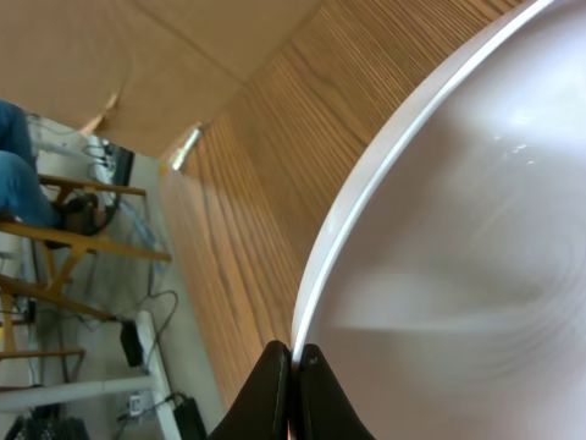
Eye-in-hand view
Which is nearest the camera out of point 536,373 and point 455,119? The closer one is point 455,119.
does the camera sit more than 500 centimeters from point 95,285
(yes/no) no
Tell me: point 538,313 or point 242,202, which is nearer the camera? Should be point 538,313.
What's the straight distance from point 454,138 over to point 242,202 (cm)? roughly 33.7 centimeters
Which object has the greater depth, point 454,138 or point 14,232? Point 14,232.
